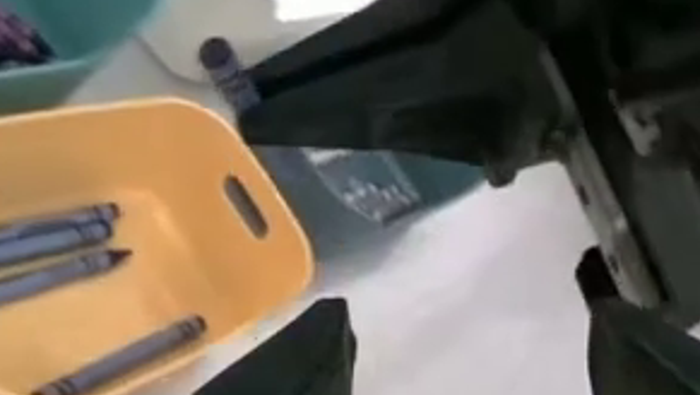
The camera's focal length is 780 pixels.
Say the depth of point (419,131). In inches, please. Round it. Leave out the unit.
9

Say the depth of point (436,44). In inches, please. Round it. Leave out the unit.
8

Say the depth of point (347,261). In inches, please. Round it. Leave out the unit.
18

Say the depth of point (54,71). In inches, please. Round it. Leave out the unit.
13

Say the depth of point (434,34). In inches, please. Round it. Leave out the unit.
8

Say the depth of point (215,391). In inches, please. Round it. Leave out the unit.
3

